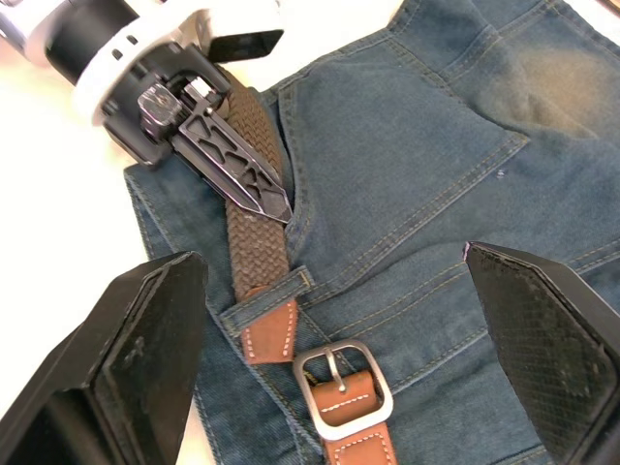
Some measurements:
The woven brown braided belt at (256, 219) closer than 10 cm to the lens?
no
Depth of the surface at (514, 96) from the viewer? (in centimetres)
27.9 cm
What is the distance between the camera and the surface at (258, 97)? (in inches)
9.9 in
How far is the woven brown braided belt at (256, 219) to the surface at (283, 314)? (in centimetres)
4.9 cm
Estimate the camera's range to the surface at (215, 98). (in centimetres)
17.6 cm
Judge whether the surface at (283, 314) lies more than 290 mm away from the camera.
no
